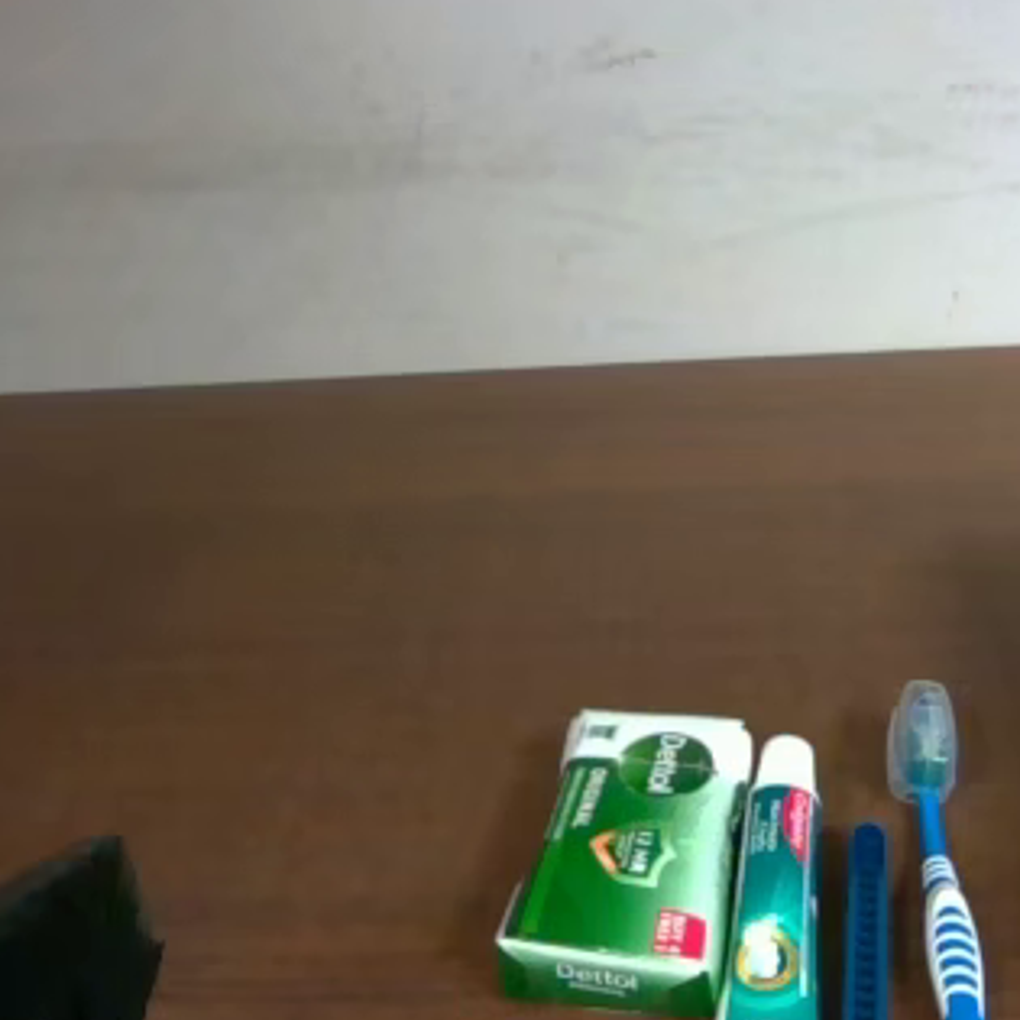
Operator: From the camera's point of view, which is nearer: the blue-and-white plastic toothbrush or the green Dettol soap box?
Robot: green Dettol soap box
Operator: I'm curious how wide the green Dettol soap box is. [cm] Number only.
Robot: 5.1
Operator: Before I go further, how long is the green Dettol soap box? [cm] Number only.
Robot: 8.5
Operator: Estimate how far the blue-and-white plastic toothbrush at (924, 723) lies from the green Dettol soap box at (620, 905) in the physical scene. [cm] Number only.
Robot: 11.4
